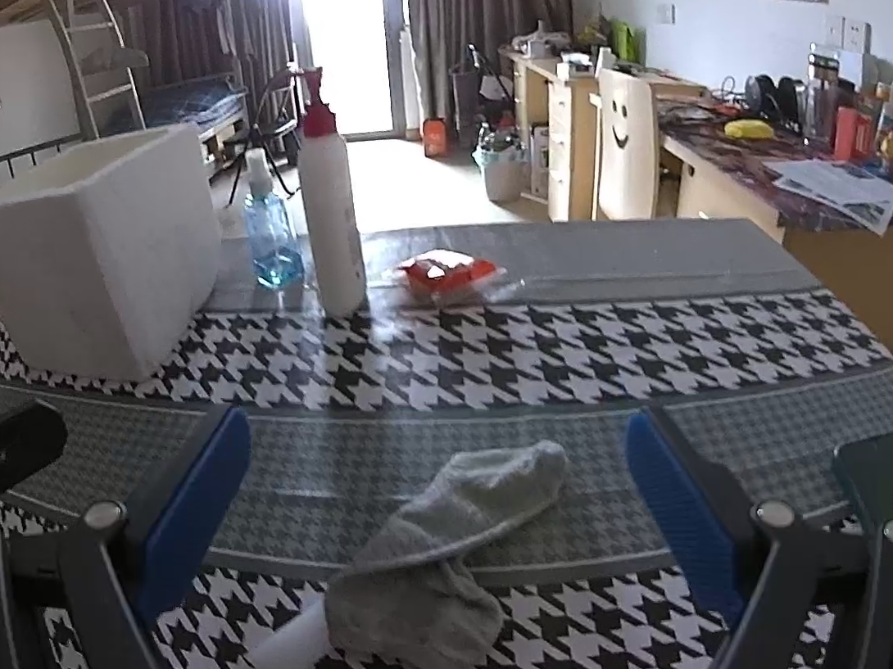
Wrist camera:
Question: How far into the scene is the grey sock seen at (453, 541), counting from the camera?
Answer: Roughly 19.5 centimetres from the viewpoint.

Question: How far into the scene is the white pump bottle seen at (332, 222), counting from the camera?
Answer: Roughly 35.2 centimetres from the viewpoint.

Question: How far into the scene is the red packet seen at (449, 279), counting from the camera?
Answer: Roughly 38.5 centimetres from the viewpoint.

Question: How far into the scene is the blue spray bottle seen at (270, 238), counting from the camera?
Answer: Roughly 41.8 centimetres from the viewpoint.

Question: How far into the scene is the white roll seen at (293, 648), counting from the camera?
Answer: Roughly 15.5 centimetres from the viewpoint.

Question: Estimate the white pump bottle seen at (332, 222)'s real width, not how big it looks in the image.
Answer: Looks like 3.7 centimetres.

